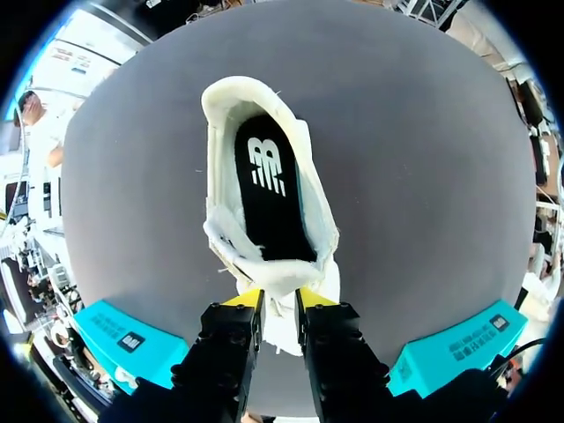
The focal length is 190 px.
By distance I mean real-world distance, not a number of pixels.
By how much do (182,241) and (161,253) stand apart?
55mm

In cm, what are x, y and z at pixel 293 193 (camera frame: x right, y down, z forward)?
(1.2, -2.0, 16.9)

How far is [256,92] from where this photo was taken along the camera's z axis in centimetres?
9.7

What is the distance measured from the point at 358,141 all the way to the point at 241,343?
21.8 cm

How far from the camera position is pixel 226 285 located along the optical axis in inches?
9.34

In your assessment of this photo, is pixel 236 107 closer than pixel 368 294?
Yes

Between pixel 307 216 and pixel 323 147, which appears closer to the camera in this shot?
pixel 307 216

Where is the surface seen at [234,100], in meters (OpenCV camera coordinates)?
(-0.030, -0.077, 0.105)

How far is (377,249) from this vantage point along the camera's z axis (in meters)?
0.205

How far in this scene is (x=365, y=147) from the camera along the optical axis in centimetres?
19.2

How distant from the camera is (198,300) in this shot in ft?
0.815

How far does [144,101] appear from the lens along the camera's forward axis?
221 millimetres

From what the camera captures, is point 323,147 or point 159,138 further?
point 159,138

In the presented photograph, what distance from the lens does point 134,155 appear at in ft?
0.772

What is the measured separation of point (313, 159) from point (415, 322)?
30.1 centimetres

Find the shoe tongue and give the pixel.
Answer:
[278,279]

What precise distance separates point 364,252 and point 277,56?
0.935 ft

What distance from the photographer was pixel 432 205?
187 mm
